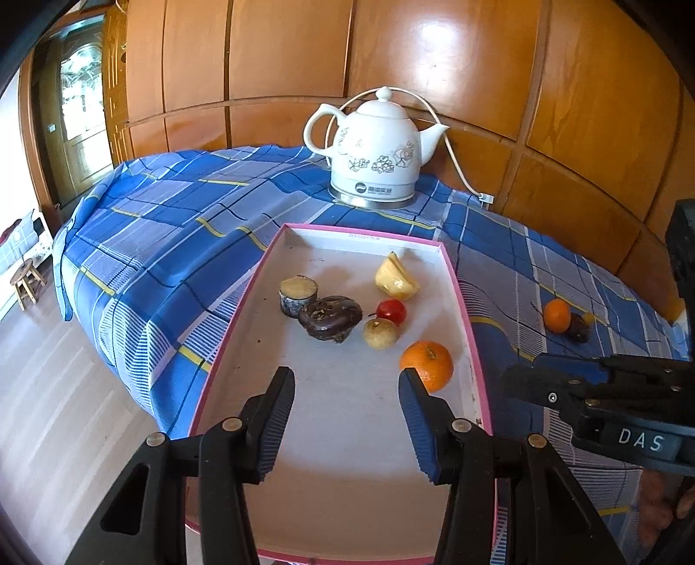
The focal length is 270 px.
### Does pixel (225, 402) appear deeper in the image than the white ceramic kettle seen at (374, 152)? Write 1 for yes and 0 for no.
0

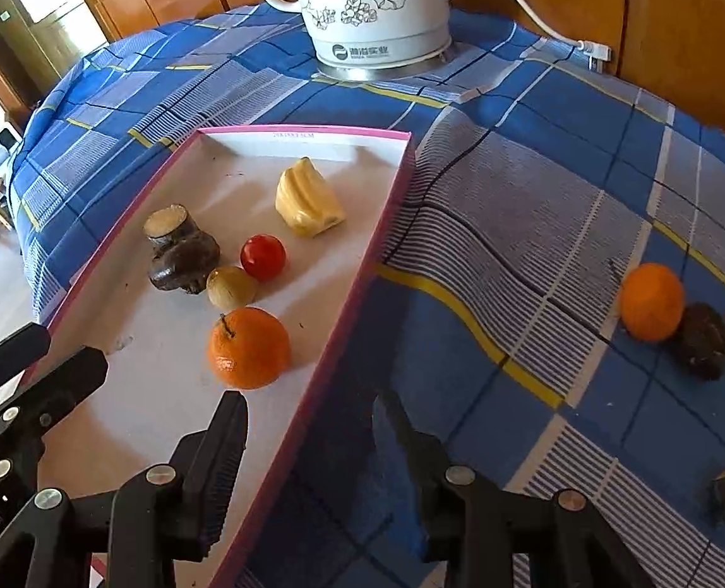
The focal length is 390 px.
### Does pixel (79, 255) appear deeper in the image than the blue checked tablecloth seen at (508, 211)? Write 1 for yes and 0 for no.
1

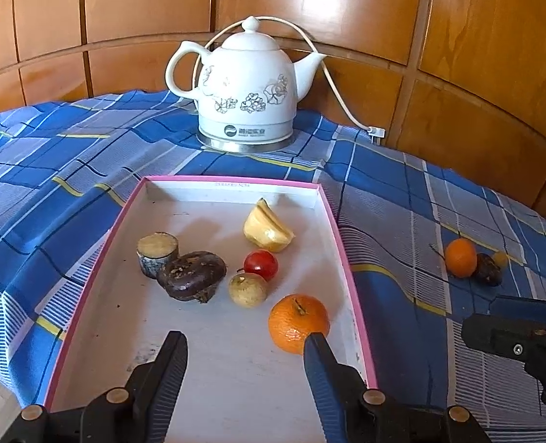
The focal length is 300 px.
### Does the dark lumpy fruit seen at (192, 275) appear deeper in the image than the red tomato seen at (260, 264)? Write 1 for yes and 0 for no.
0

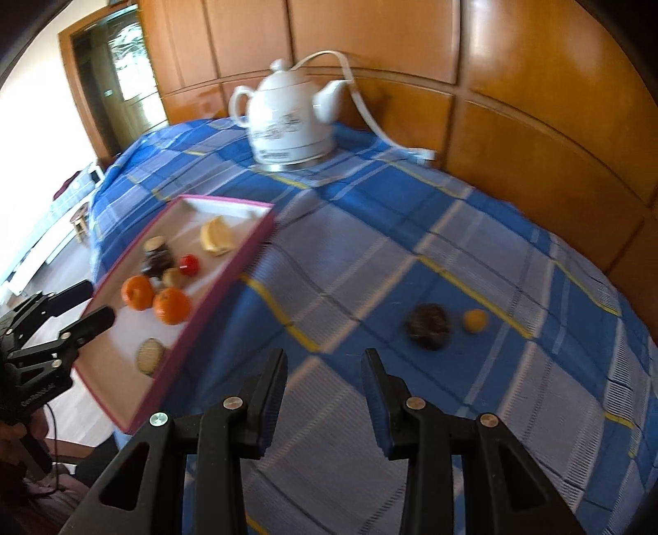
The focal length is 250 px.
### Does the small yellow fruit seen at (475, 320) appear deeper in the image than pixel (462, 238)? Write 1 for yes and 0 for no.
0

